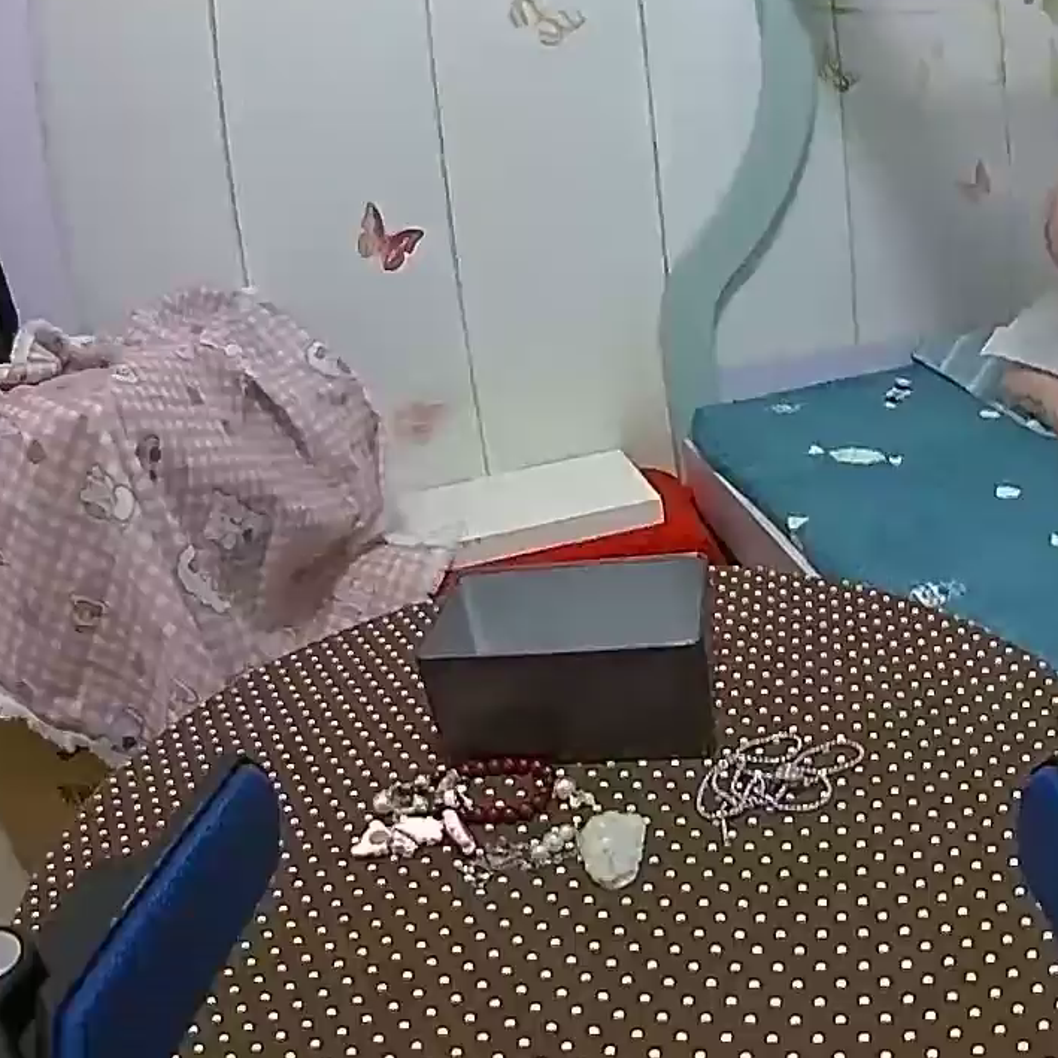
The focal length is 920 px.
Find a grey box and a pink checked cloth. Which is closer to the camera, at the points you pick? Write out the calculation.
Grey box: at (569, 661), depth ≈ 42.9 cm
Pink checked cloth: at (105, 526), depth ≈ 89.9 cm
Depths: 42.9 < 89.9
Answer: grey box
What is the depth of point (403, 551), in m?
1.490
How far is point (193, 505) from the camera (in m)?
1.017
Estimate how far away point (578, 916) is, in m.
0.356
